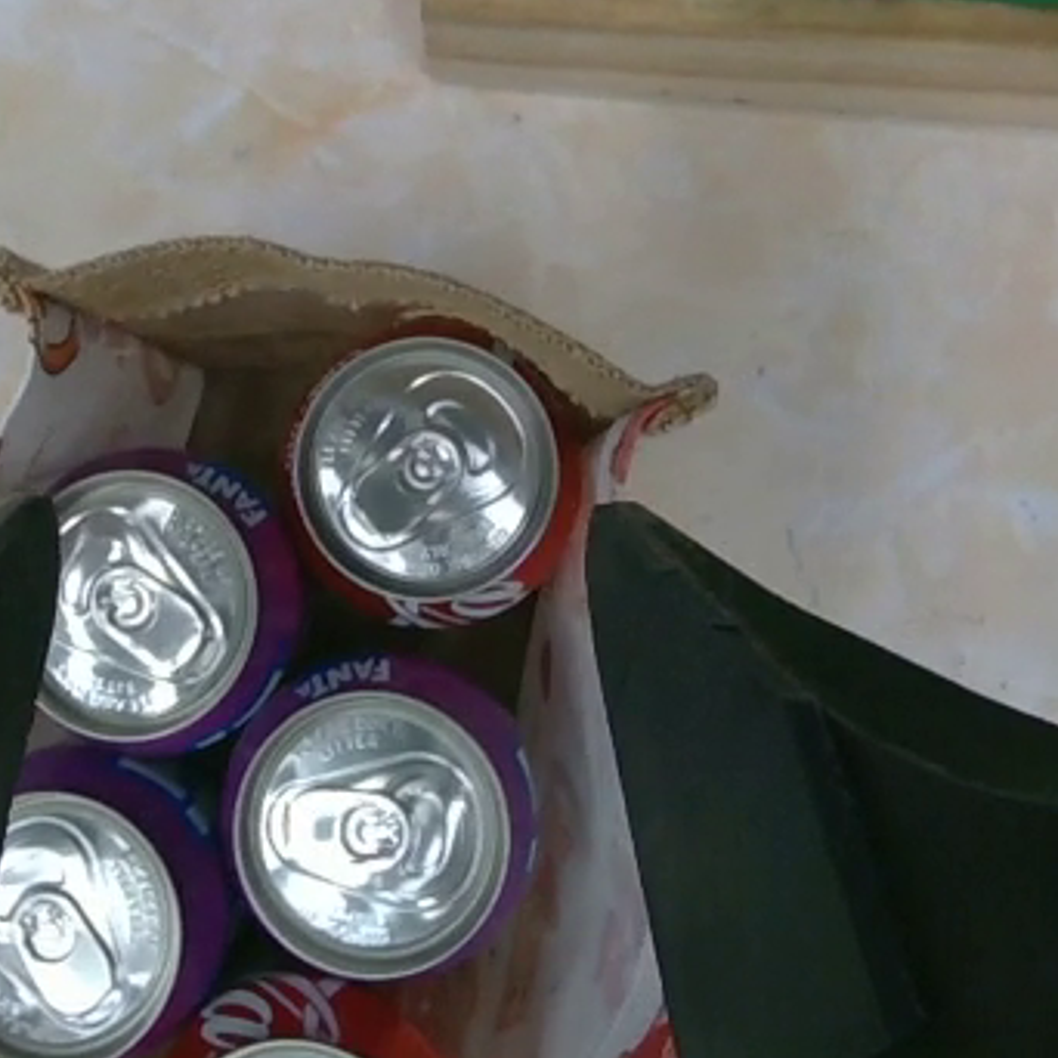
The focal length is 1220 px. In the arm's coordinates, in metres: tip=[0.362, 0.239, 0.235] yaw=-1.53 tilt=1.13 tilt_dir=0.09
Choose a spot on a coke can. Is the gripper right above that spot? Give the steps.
Coke can: pixel (437, 484)
Spot straight below the gripper: (384, 576)
Error right in the picture ~ 0.011 m
Error up in the picture ~ 0.018 m
Picture right, in the arm's axes = (cos(yaw), sin(yaw)) = (cos(-1.53), sin(-1.53)) = (0.041, -0.999)
Picture up, in the arm's axes = (-sin(yaw), cos(yaw)) = (0.999, 0.041)
Move = error right * picture right + error up * picture up = 0.011 * (0.041, -0.999) + 0.018 * (0.999, 0.041) = (0.018, -0.010) m
Goal = tip + move = (0.362, 0.239) + (0.018, -0.010) = (0.380, 0.229) m
Length of the move = sqrt(0.018**2 + (-0.010)**2) = 0.021 m
Lined up (within 0.02 m)? 0.021 >= 0.02, so no
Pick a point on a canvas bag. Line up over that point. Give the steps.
Canvas bag: pixel (156, 360)
Spot straight below the gripper: (384, 576)
Error right in the picture ~ -0.058 m
Error up in the picture ~ 0.054 m
Picture right, in the arm's axes = (cos(yaw), sin(yaw)) = (cos(-1.53), sin(-1.53)) = (0.041, -0.999)
Picture up, in the arm's axes = (-sin(yaw), cos(yaw)) = (0.999, 0.041)
Move = error right * picture right + error up * picture up = -0.058 * (0.041, -0.999) + 0.054 * (0.999, 0.041) = (0.052, 0.060) m
Goal = tip + move = (0.362, 0.239) + (0.052, 0.060) = (0.414, 0.299) m
Length of the move = sqrt(0.052**2 + 0.060**2) = 0.079 m
Lined up to begin with (within 0.02 m)? 0.079 >= 0.02, so no
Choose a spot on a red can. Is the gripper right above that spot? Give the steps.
Red can: pixel (279, 1006)
Spot straight below the gripper: (384, 576)
Error right in the picture ~ -0.022 m
Error up in the picture ~ -0.083 m
Picture right, in the arm's axes = (cos(yaw), sin(yaw)) = (cos(-1.53), sin(-1.53)) = (0.041, -0.999)
Picture up, in the arm's axes = (-sin(yaw), cos(yaw)) = (0.999, 0.041)
Move = error right * picture right + error up * picture up = -0.022 * (0.041, -0.999) + (-0.083) * (0.999, 0.041) = (-0.084, 0.019) m
Goal = tip + move = (0.362, 0.239) + (-0.084, 0.019) = (0.278, 0.258) m
Length of the move = sqrt((-0.084)**2 + 0.019**2) = 0.086 m
Lined up (within 0.02 m)? 0.086 >= 0.02, so no
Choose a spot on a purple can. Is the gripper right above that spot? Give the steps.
Purple can: pixel (375, 793)
Spot straight below the gripper: (384, 576)
Error right in the picture ~ -0.002 m
Error up in the picture ~ -0.042 m
Picture right, in the arm's axes = (cos(yaw), sin(yaw)) = (cos(-1.53), sin(-1.53)) = (0.041, -0.999)
Picture up, in the arm's axes = (-sin(yaw), cos(yaw)) = (0.999, 0.041)
Move = error right * picture right + error up * picture up = -0.002 * (0.041, -0.999) + (-0.042) * (0.999, 0.041) = (-0.042, 0.000) m
Goal = tip + move = (0.362, 0.239) + (-0.042, 0.000) = (0.320, 0.239) m
Length of the move = sqrt((-0.042)**2 + 0.000**2) = 0.042 m
Lined up (within 0.02 m)? 0.042 >= 0.02, so no
